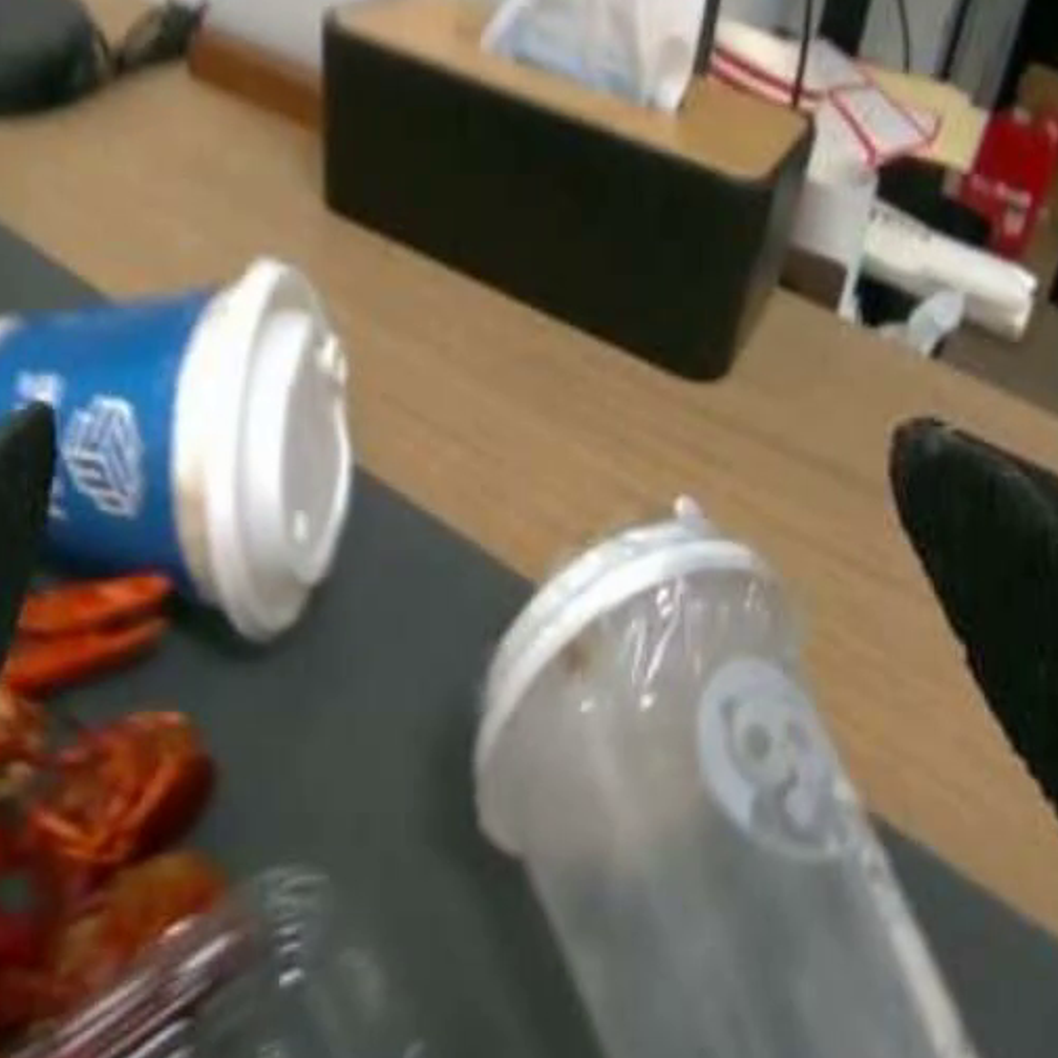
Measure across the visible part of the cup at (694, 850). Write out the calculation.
True span ≈ 7.3 cm
Edge pixels: (546, 911), (849, 787)
Span in the image = √((849 - 546)² + (911 - 787)²) = 327 px
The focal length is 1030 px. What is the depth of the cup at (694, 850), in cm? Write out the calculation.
Distance = focal length × true span / span in the image = 1030 × 7.3 / 327 = 23.0 cm
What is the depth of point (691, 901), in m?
0.217
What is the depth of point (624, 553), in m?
0.241
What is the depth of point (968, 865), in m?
0.299
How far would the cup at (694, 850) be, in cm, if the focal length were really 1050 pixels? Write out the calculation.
Distance = focal length × true span / span in the image = 1050 × 7.3 / 327 = 23.4 cm
